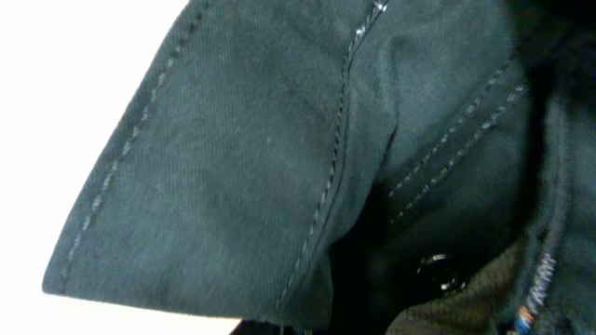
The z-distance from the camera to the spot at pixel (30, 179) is 10 centimetres.
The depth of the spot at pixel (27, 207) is 10 centimetres.
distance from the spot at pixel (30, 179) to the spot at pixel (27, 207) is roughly 1 centimetre
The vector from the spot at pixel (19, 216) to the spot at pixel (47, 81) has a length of 5 centimetres.
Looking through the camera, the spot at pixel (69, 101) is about 10 centimetres away.
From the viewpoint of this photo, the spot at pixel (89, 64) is 10 centimetres away.
